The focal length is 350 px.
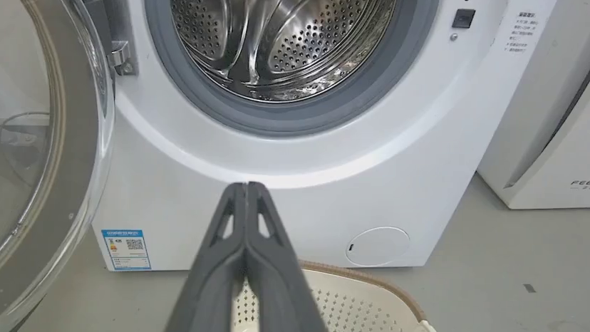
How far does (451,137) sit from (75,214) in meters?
0.477

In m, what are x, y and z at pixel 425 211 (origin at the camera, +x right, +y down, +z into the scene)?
(0.211, 0.077, 0.604)

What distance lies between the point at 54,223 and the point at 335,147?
1.215 ft

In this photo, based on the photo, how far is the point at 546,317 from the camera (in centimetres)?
67.1

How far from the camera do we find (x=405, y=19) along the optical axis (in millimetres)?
442

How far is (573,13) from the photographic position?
0.701 m

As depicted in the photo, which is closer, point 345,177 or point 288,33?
point 345,177

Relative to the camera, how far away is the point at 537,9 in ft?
1.391

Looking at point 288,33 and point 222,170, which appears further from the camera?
point 288,33

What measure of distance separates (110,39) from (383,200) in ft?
1.469

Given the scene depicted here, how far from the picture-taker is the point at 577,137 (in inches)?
29.85

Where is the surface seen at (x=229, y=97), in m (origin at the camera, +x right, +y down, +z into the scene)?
(-0.092, -0.094, 0.474)

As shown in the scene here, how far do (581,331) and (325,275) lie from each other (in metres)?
0.500

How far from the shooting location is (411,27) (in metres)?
0.438

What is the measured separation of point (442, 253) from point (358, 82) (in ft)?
1.536

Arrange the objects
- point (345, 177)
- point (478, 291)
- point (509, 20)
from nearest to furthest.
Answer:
1. point (509, 20)
2. point (345, 177)
3. point (478, 291)

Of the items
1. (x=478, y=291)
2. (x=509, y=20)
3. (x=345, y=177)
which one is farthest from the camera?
(x=478, y=291)

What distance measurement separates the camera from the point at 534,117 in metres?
0.814

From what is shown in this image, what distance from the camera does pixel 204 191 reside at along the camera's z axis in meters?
0.517

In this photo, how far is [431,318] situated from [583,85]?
535 millimetres

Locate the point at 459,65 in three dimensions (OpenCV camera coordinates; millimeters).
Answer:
(209, -130, 473)

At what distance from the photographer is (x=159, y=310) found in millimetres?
585

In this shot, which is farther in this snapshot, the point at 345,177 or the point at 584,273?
the point at 584,273
